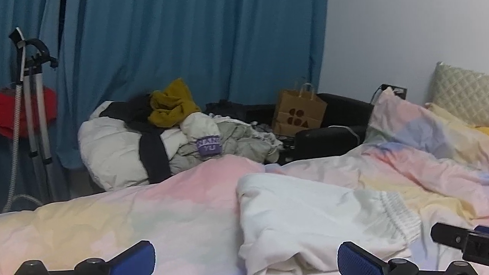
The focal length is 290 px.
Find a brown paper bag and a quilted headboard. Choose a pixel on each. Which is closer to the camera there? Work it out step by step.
Brown paper bag: at (300, 110), depth ~ 176.9 cm
Quilted headboard: at (480, 98), depth ~ 111.7 cm
Compare the depths: 111.7 < 176.9
Answer: quilted headboard
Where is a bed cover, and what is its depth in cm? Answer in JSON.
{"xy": [450, 172], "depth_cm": 86.5}
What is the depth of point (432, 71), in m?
1.38
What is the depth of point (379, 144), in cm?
110.3
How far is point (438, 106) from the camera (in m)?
1.30
